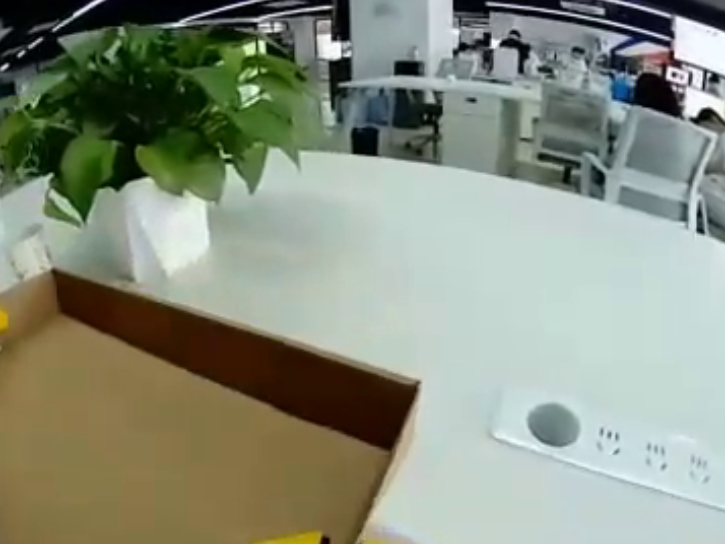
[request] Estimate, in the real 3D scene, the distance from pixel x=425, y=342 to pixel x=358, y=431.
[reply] 19.4 cm.
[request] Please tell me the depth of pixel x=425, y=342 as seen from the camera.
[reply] 36.0 cm.
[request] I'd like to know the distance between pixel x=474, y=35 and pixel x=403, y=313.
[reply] 622.3 cm.
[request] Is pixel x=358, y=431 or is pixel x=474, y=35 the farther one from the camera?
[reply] Pixel x=474, y=35.
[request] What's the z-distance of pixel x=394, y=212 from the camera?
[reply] 62.3 cm.
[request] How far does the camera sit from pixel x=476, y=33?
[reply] 531.5 cm.
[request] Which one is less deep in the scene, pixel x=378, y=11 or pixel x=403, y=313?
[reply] Pixel x=403, y=313.
